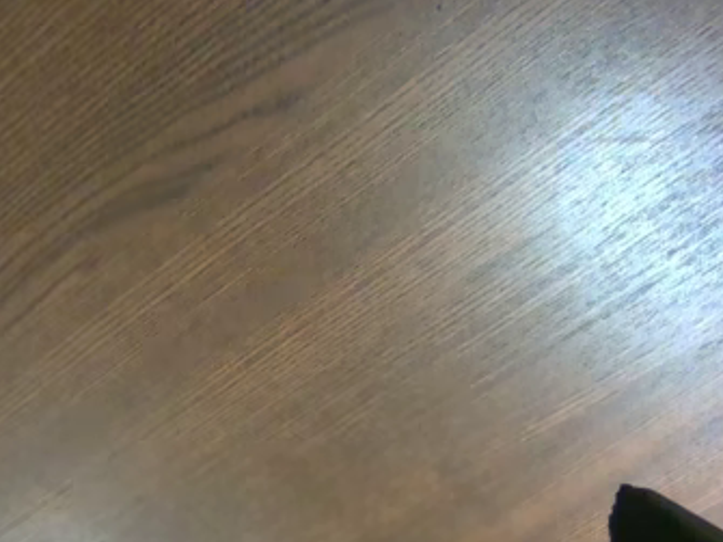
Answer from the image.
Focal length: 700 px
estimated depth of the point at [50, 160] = 23.4 centimeters.
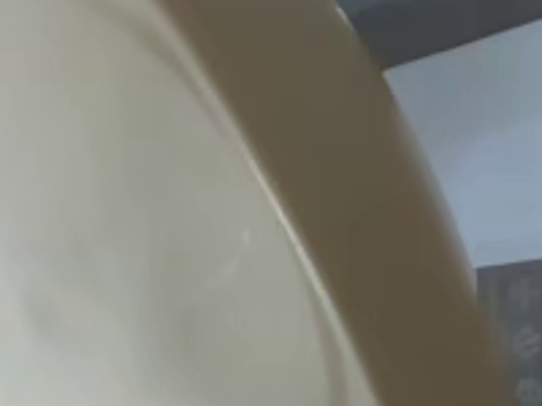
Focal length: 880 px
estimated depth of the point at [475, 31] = 27.4 centimeters.
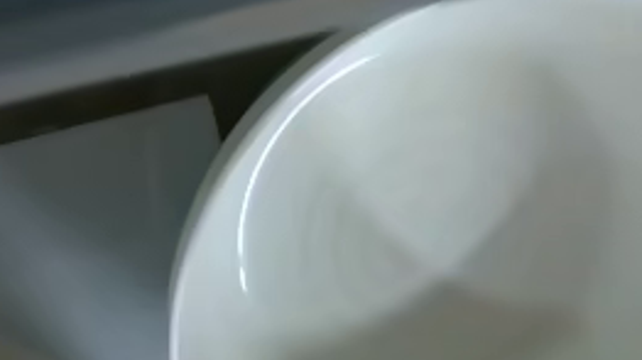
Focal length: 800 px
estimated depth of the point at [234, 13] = 17.4 centimeters.
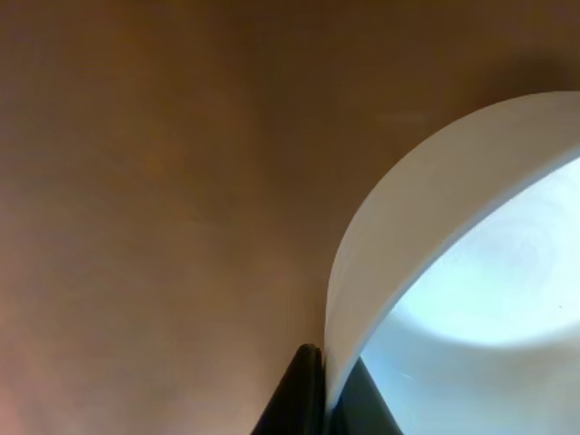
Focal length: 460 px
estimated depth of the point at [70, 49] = 27.7 centimeters.
